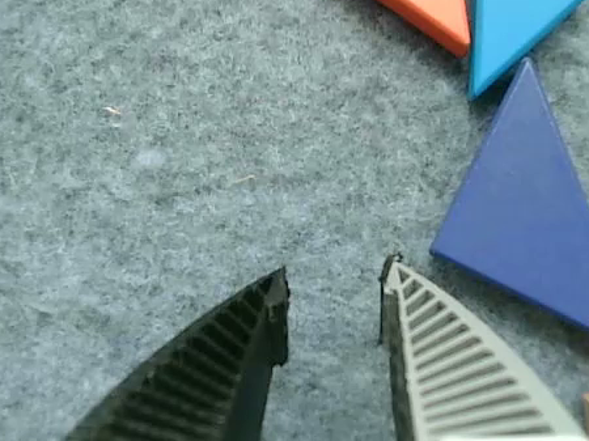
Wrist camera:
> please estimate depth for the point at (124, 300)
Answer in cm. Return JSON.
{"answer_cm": 14.7}
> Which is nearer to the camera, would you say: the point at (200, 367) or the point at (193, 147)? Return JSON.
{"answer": "point at (200, 367)"}
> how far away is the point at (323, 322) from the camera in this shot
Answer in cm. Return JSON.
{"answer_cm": 13.8}
